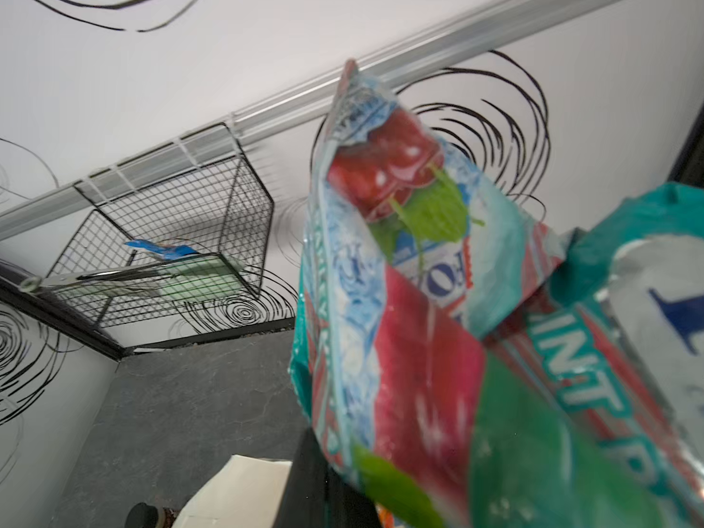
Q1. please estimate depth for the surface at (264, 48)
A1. 33.7 centimeters.

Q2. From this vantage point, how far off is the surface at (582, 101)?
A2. 39.5 centimeters.

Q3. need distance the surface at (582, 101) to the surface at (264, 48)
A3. 36.9 centimeters.

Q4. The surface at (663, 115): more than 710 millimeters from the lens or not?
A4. No.

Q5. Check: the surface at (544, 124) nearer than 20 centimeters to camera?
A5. No.

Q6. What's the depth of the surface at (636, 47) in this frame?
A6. 35.4 centimeters.

